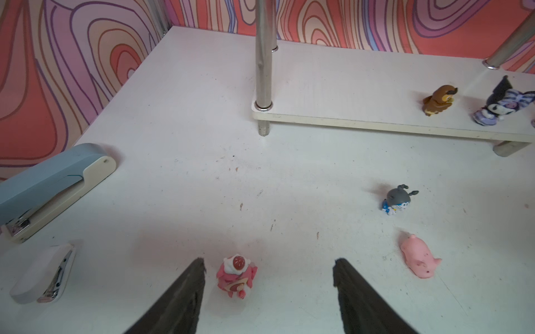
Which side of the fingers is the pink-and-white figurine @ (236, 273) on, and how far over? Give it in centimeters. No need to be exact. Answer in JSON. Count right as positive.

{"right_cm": -3}

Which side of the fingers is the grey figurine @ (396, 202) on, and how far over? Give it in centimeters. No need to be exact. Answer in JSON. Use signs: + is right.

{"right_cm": 18}

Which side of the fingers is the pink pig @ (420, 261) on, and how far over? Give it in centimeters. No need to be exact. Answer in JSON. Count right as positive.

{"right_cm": 20}

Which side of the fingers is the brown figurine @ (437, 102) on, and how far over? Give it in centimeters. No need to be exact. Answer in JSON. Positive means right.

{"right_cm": 26}

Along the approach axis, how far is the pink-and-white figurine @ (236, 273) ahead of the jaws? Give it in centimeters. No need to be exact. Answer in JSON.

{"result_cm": 7}

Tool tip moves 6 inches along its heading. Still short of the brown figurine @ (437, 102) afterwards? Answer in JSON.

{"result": true}

